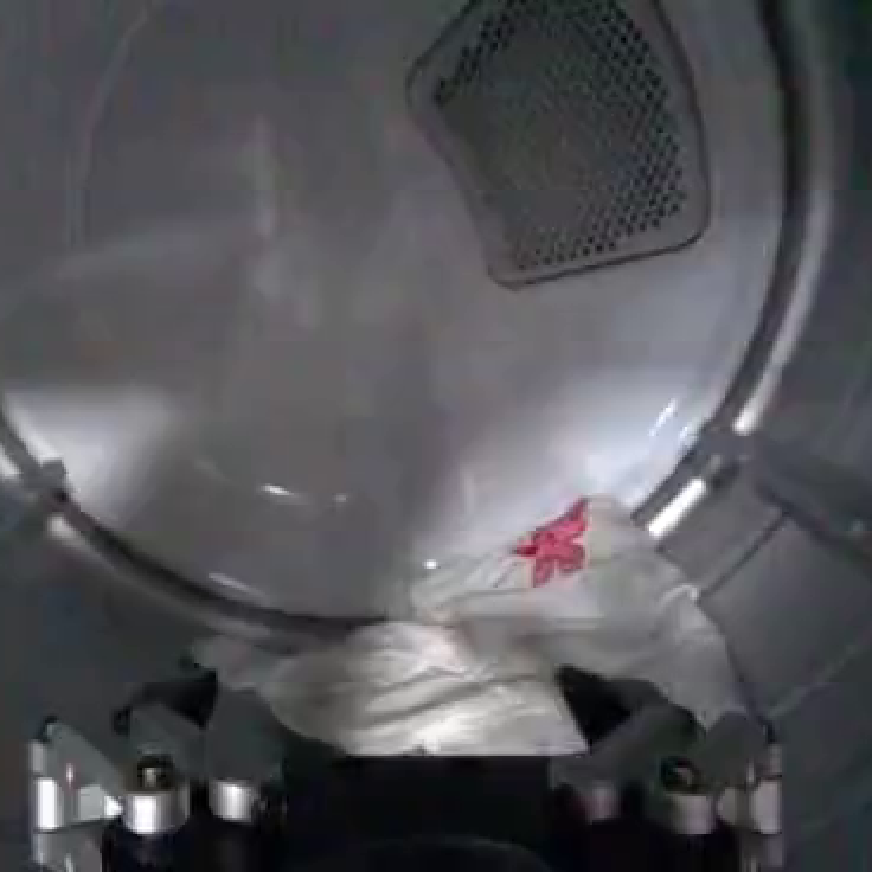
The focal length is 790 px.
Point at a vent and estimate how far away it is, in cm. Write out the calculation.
Location: (548, 86)
Edges: (446, 156), (691, 98)
Apparent size = √((691 − 446)² + (156 − 98)²) = 252 px
Real size ≈ 15.9 cm
Distance = focal length × real size ÷ apparent size = 790 × 15.9 ÷ 252 = 49.8 cm
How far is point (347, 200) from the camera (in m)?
0.544
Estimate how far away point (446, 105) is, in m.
0.520
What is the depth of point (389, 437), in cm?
59.5
